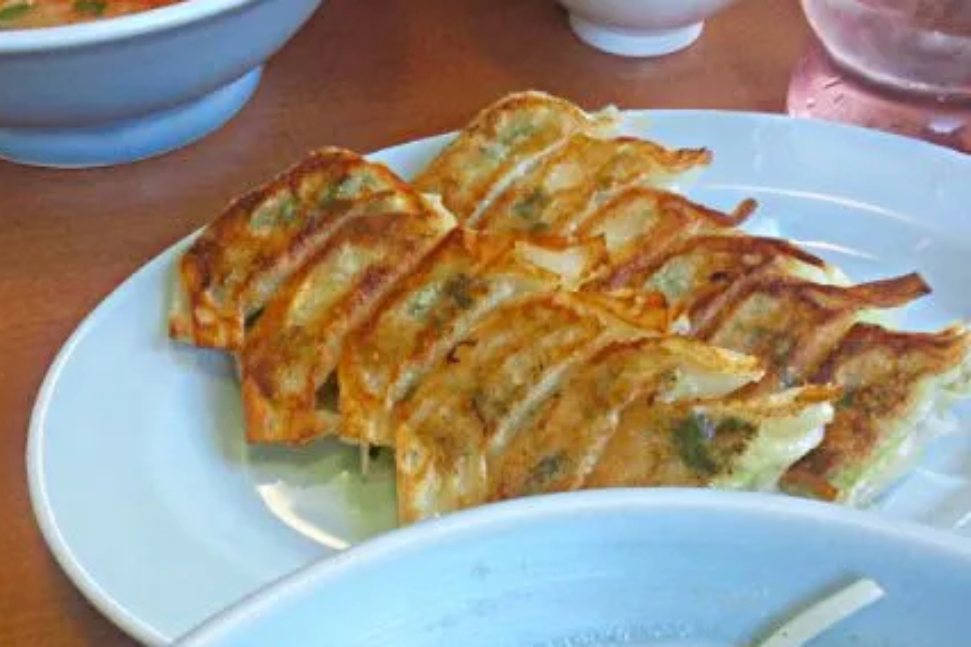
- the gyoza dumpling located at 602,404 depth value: 504 millimeters
